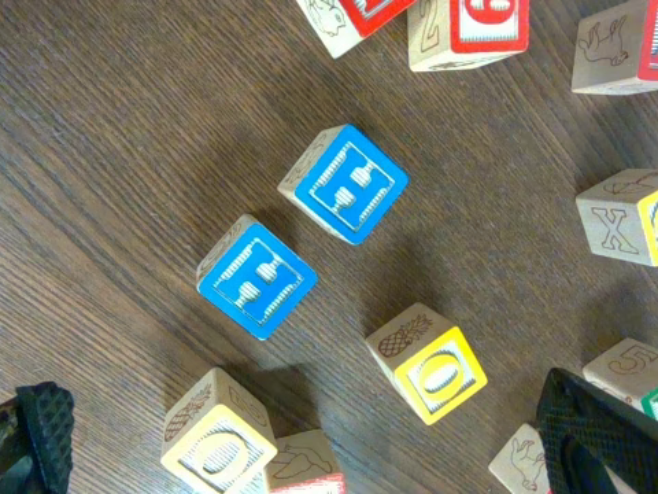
Please report the distance between the lens and the point at (87,179). [m] Just the number.
0.153

How far would I have to move to get from the point at (266,253) to the point at (87,179) in a straight line? [m] Just the number.
0.072

The point at (507,161) — depth? [m] Just the number.
0.200

How far into the scene is the point at (602,338), counting from the camera? [m] Just the number.
0.232

the depth at the point at (199,213)? [m] Just the number.
0.167

Hey, which is nearer the camera, the point at (3,52) or the point at (554,67)?
point at (3,52)

